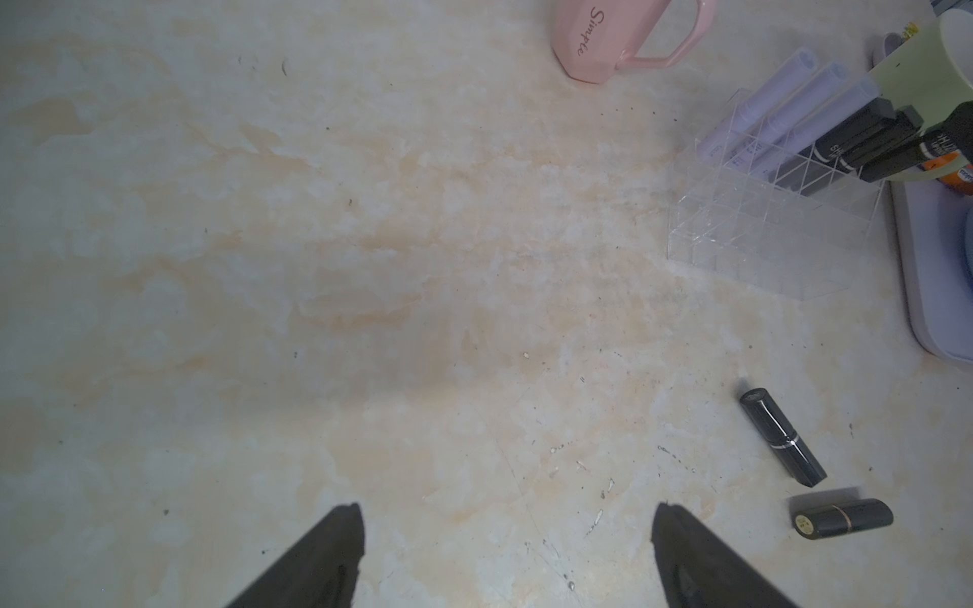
what's the x/y/z offset of the pink mug from the fingertips in meters? camera axes: x forward, y right, z down Answer: (0.158, 0.078, -0.254)
